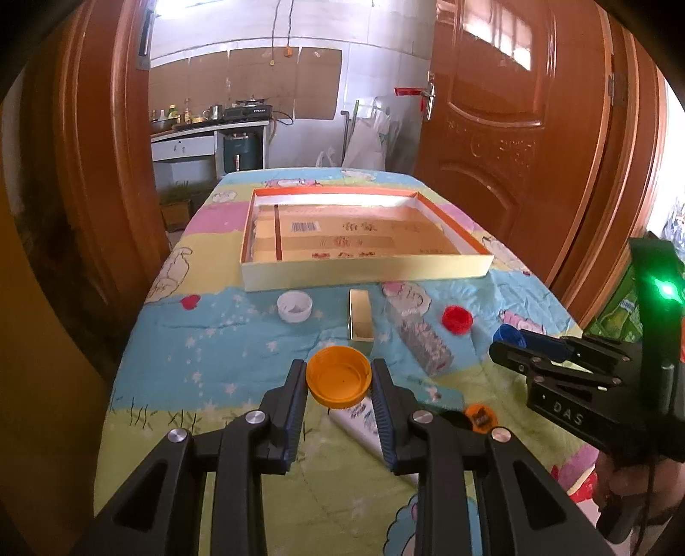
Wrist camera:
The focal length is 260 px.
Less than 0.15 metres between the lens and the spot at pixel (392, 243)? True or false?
False

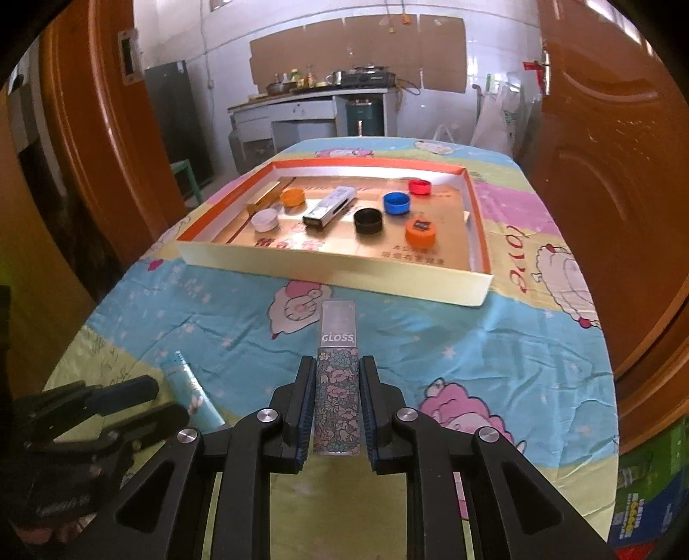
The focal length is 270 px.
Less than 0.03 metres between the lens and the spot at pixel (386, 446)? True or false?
False

